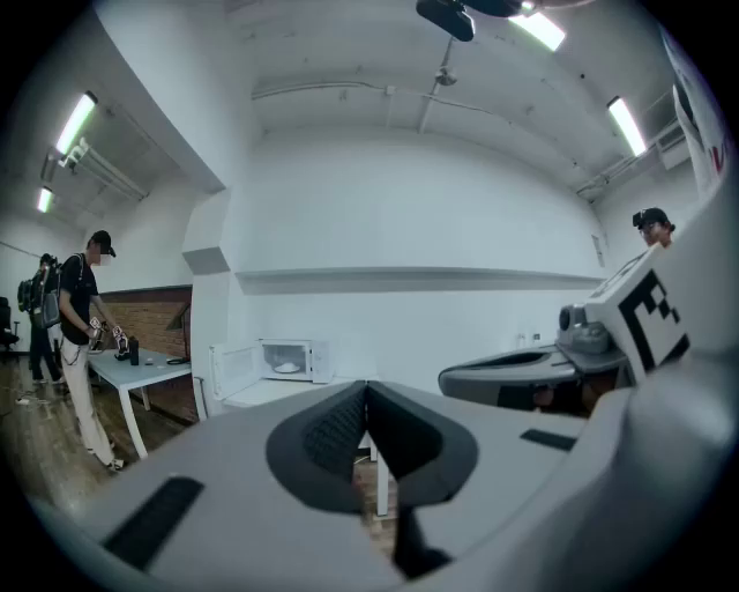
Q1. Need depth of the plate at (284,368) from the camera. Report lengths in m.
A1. 0.980 metres

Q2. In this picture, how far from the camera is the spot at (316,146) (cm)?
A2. 133.1 centimetres

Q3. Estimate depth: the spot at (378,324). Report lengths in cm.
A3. 130.1 centimetres

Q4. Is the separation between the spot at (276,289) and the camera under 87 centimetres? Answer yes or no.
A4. no

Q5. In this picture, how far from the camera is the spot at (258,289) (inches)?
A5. 50.2 inches

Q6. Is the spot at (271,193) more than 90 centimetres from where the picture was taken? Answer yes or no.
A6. yes

